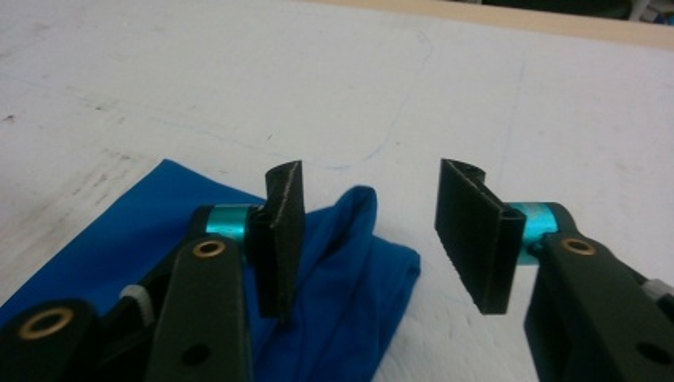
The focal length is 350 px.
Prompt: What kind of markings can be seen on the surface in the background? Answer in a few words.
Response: Faint thin lines and dark smudges

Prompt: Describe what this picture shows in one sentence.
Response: The open black jaws of a gripper are over a white, marked surface with a crumpled blue cloth lying on it.

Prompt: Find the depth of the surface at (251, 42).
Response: approximately 32.2 cm

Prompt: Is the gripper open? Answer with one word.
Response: Yes

